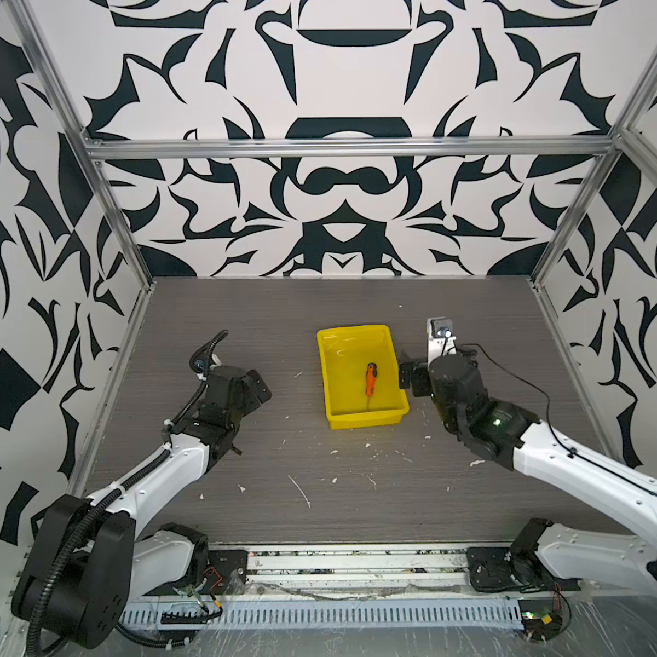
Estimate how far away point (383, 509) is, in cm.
82.6
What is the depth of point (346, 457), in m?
0.89
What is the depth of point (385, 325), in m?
1.02
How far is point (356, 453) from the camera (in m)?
0.90
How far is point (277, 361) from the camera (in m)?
1.05
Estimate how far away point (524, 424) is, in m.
0.56
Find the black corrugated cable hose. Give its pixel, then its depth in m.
(164, 446), 0.579 m
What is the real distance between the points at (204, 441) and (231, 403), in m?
0.10
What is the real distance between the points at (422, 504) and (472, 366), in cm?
39.9
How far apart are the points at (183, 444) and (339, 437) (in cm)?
41.6
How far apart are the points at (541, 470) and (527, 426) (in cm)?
5.6
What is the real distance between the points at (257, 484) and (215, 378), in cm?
31.1
